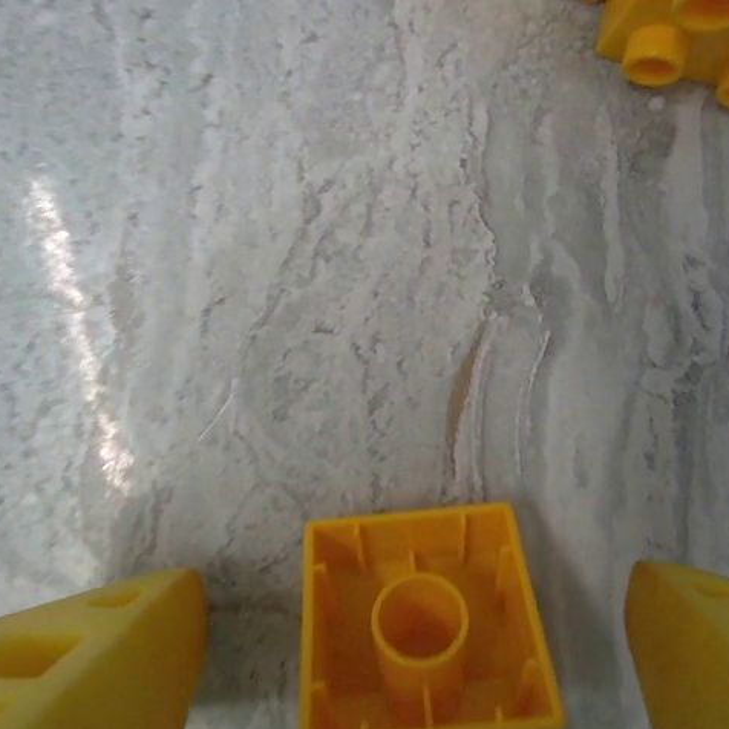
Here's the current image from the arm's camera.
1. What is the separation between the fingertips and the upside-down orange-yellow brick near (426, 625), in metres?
0.005
